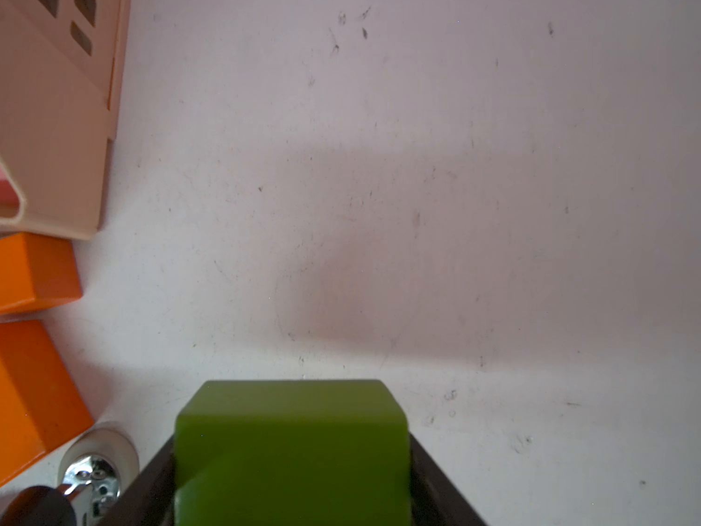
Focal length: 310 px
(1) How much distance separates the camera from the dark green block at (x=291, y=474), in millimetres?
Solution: 76 mm.
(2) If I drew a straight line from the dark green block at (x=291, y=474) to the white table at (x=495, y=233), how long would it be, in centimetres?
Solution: 14.8 cm.
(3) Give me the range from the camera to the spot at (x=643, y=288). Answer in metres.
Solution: 0.186 m.
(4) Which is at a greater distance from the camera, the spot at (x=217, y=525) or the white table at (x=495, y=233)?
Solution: The white table at (x=495, y=233).
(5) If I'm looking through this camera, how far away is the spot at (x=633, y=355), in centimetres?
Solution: 18.2 cm.
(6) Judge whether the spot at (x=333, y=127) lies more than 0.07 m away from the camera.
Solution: Yep.
